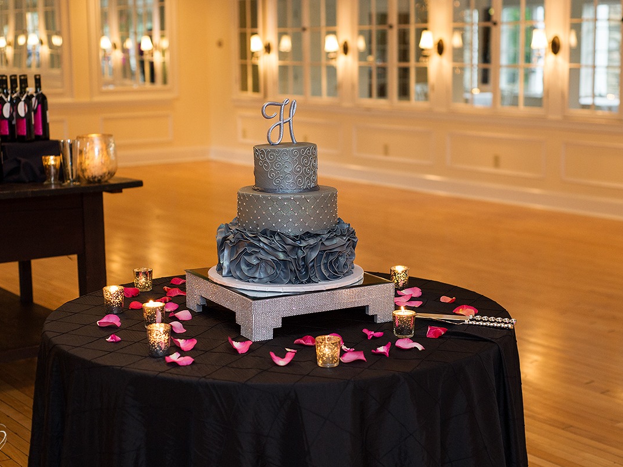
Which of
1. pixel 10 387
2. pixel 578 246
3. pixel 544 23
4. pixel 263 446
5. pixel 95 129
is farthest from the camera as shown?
pixel 95 129

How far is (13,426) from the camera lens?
3.14 m

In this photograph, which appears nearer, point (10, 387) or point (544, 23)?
point (10, 387)

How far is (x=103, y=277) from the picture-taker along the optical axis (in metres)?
3.68

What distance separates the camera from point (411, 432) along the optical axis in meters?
1.76

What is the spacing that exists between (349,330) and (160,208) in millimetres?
6157

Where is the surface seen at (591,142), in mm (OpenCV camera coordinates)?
(2378, -773, 7448)

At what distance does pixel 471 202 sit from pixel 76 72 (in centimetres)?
524

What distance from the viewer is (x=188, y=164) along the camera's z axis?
447 inches

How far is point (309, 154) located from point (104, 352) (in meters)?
0.66

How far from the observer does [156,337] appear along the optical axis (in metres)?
1.85

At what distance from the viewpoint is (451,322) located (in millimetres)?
2101

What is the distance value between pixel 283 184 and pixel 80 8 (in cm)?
927

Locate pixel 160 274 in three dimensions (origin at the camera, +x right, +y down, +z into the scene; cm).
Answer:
(-96, 26, 551)

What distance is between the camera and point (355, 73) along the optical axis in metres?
9.54

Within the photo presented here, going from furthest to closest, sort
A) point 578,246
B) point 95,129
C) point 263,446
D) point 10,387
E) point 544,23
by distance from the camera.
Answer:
point 95,129 > point 544,23 > point 578,246 > point 10,387 > point 263,446

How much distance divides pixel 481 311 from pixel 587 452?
40.0 inches

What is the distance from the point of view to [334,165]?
32.8 feet

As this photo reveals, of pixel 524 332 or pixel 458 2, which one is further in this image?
pixel 458 2

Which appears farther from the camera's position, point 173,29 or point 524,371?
point 173,29

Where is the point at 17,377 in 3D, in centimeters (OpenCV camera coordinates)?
(-124, 61, 369)

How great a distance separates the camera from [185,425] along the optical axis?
1.73 m

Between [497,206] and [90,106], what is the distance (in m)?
5.39
